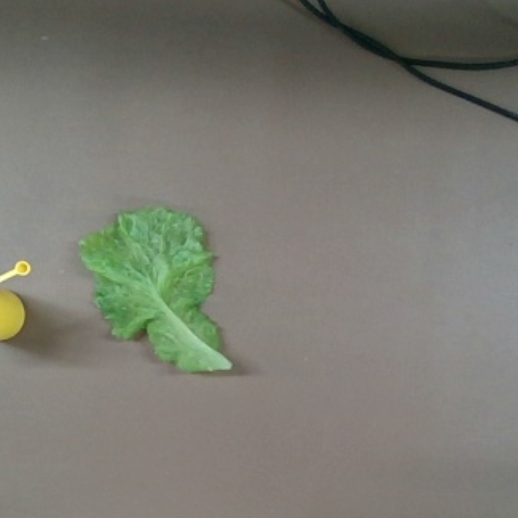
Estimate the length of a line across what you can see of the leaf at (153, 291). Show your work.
Physical size ~ 13.7 cm
Opposite edges: (139, 211), (165, 360)
Size in the image = sqrt((165 - 139)**2 + (360 - 211)**2) = 151 px
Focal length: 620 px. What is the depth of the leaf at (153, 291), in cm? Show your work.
Depth = focal length * physical size / size in the image = 620 * 13.7 / 151 = 56.3 cm
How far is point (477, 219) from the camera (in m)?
0.564
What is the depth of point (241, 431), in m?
0.573
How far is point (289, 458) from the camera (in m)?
0.574
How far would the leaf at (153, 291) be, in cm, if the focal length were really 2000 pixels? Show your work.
Depth = focal length * physical size / size in the image = 2000 * 13.7 / 151 = 181.5 cm
